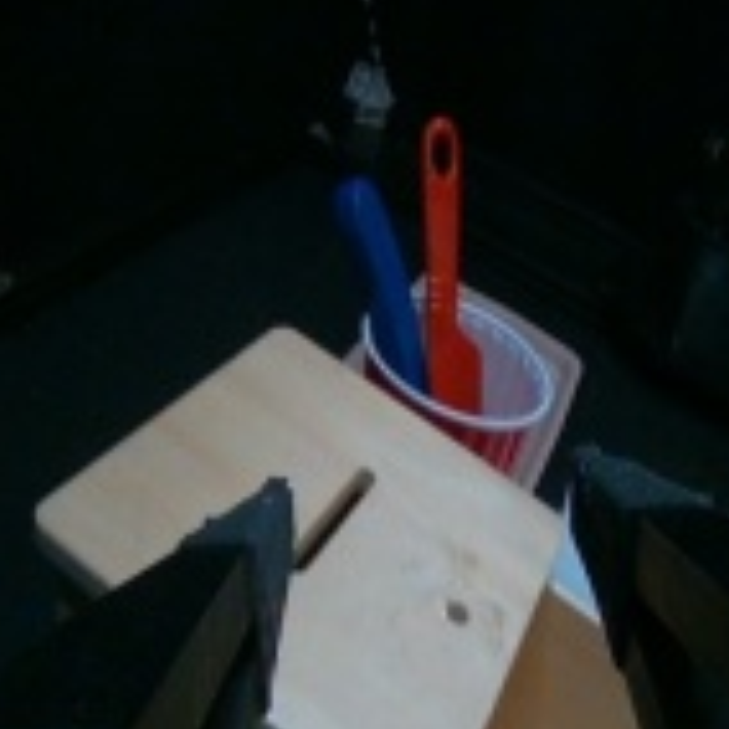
spatial distance the cup at (500, 438) to the point at (351, 100): 0.565 m
farther from camera (the box at (320, 562) vs the cup at (500, 438)): The cup
distance from camera to the point at (541, 695): 0.346 m
distance the point at (223, 187) to the box at (320, 562): 0.499 m
closer one (the point at (382, 79), the point at (223, 187)): The point at (223, 187)
the point at (387, 367) depth value: 0.443 m
the point at (223, 17) distance from viewpoint: 0.697 m
